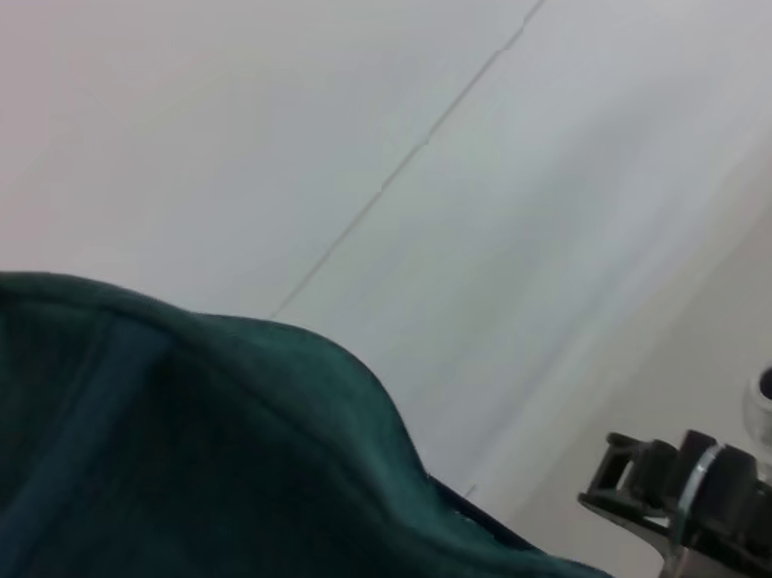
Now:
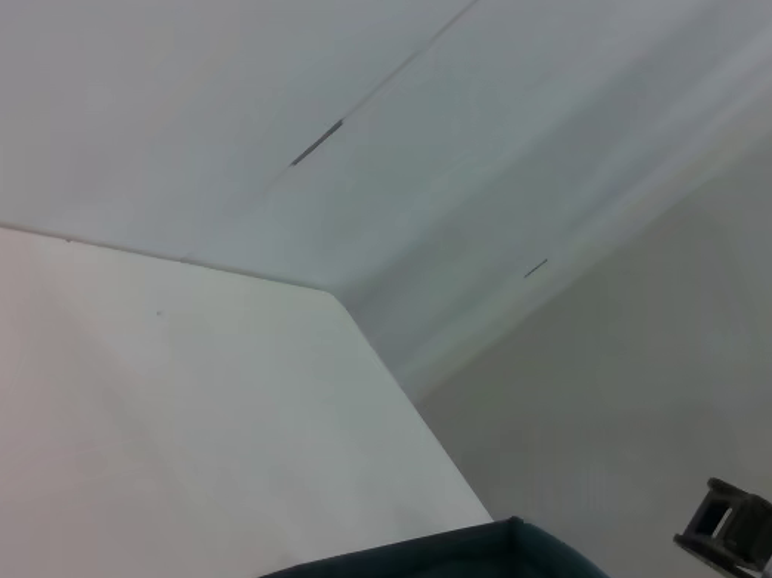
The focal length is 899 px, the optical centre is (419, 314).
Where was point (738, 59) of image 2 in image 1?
[591, 272]
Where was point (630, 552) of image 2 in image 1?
out of view
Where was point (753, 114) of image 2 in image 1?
[627, 324]
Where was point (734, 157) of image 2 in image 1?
[627, 369]
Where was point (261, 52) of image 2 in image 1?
[182, 286]
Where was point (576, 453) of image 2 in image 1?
out of view
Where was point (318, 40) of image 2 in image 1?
[227, 273]
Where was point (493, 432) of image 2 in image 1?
out of view
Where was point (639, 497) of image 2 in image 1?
out of view
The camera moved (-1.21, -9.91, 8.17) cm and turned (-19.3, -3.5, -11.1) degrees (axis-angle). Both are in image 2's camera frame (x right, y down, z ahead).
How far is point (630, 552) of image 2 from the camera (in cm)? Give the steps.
In image 1: out of view, so can't triangulate
Depth by eye ≈ 149.5 cm
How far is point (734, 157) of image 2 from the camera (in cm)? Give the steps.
In image 1: (627, 369)
Lens distortion: small
Without the rotation = (627, 369) rotated by (19.3, 3.5, 11.1) degrees = (708, 107)
Shift in y = 107 - 157 = -50 px
Pixels from centre = 107 - 314 = -207 px
Depth = (focal length · move down - pixels from centre · move ahead) / shift = (899 · (-9.91) - (-207) · 8.17) / (-50) = (-8909.09 - (-1691.19)) / (-50) = -7217.9 / (-50) = 144.4 cm
